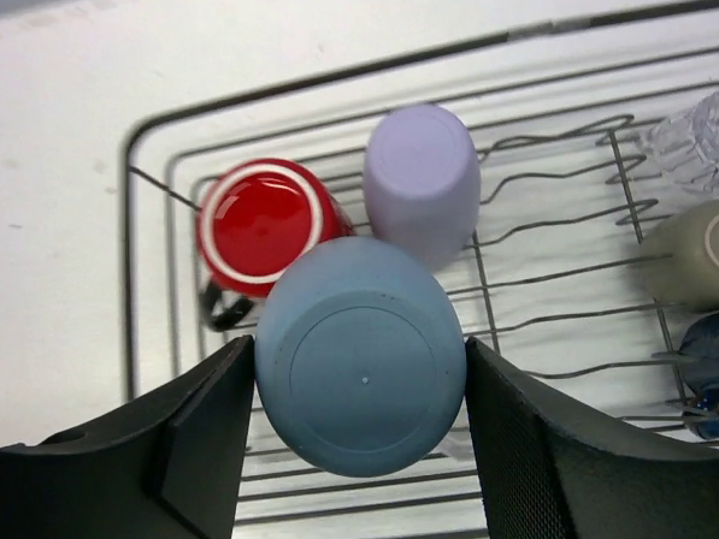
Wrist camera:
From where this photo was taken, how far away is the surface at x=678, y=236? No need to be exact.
Around 28 cm.
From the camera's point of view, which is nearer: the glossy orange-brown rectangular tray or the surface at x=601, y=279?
The camera can't see the glossy orange-brown rectangular tray from here.
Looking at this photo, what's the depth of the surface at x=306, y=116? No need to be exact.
That's 40 cm.
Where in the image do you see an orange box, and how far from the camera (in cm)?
I don't see the orange box anywhere in the frame.
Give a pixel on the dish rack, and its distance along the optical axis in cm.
x=147, y=285, 39 cm
